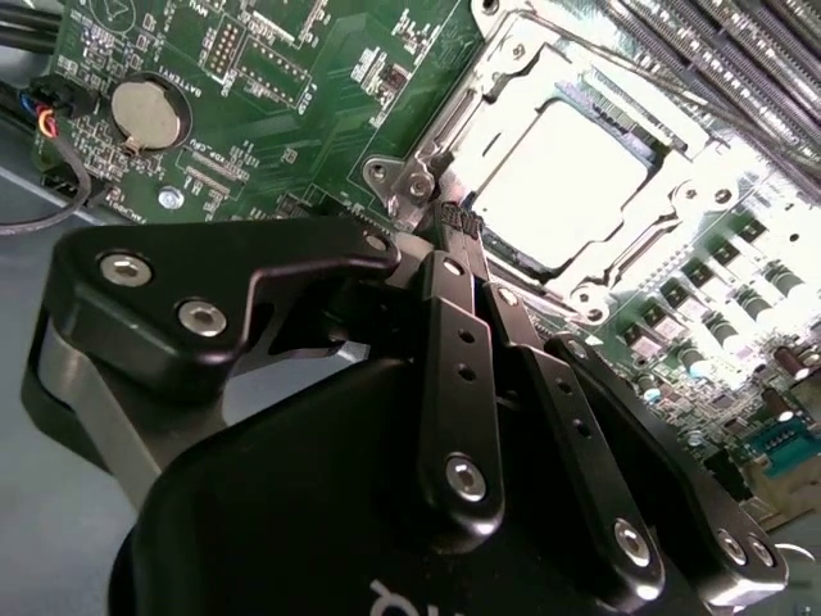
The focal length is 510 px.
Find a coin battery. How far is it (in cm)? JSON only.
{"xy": [149, 114], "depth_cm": 14.7}
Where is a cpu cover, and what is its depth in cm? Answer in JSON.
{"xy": [674, 211], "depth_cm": 16.0}
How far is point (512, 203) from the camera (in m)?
0.156
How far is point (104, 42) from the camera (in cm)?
14.2
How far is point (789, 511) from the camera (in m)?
0.203
